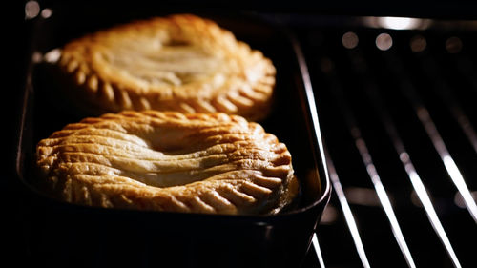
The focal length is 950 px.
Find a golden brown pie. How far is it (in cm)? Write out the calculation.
Position in the image: (168, 164)
Edge pixels: (36, 158), (292, 170)
Span in the image = sqrt((292 - 36)**2 + (170 - 158)**2) = 256 px
Physical span ~ 15.5 cm
Distance from the camera = focal length * physical span / span in the image = 950 * 15.5 / 256 = 57.5 cm
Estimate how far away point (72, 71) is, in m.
0.68
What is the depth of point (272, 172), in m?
0.57
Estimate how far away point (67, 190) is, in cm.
55.2
